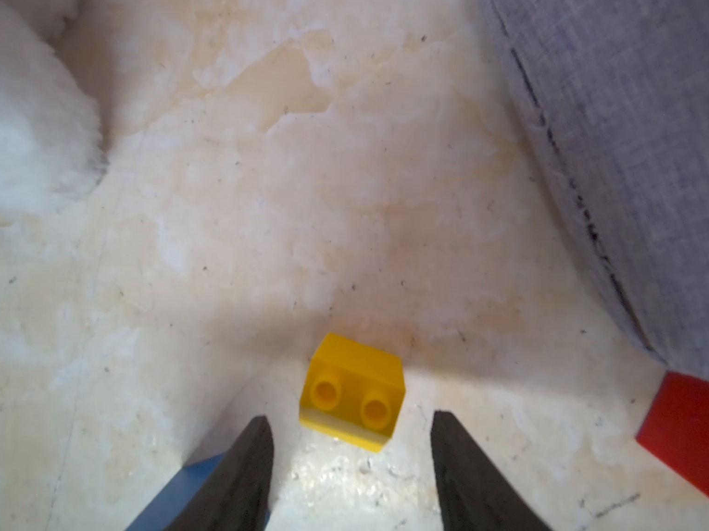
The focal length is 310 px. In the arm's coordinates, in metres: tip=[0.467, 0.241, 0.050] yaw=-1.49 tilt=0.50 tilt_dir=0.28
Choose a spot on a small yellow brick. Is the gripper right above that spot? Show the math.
Small yellow brick: at (352, 393)
Where the gripper would land: (351, 432)
Offset right in the image ≈ 0.000 m
Offset up in the image ≈ 0.012 m
Image right, in the arm's axes = (cos(yaw), sin(yaw)) = (cos(-1.49), sin(-1.49)) = (0.081, -0.997)
Image up, in the arm's axes = (-sin(yaw), cos(yaw)) = (0.997, 0.081)
Move = offset right × image right + offset up × image up = 0.000 × (0.081, -0.997) + 0.012 × (0.997, 0.081) = (0.012, 0.001) m
Goal = tip + move = (0.467, 0.241) + (0.012, 0.001) = (0.479, 0.242) m
Distance to move = √(0.012² + 0.001²) = 0.012 m
Lined up (within 0.02 m)? 0.012 < 0.02, so yes
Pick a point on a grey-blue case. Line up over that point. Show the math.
Grey-blue case: at (652, 158)
Where the gripper would land: (351, 432)
Offset right in the image ≈ 0.082 m
Offset up in the image ≈ 0.078 m
Image right, in the arm's axes = (cos(yaw), sin(yaw)) = (cos(-1.49), sin(-1.49)) = (0.081, -0.997)
Image up, in the arm's axes = (-sin(yaw), cos(yaw)) = (0.997, 0.081)
Move = offset right × image right + offset up × image up = 0.082 × (0.081, -0.997) + 0.078 × (0.997, 0.081) = (0.084, -0.075) m
Goal = tip + move = (0.467, 0.241) + (0.084, -0.075) = (0.551, 0.166) m
Distance to move = √(0.084² + (-0.075)²) = 0.113 m
Lined up to begin with (within 0.02 m)? 0.113 ≥ 0.02, so no
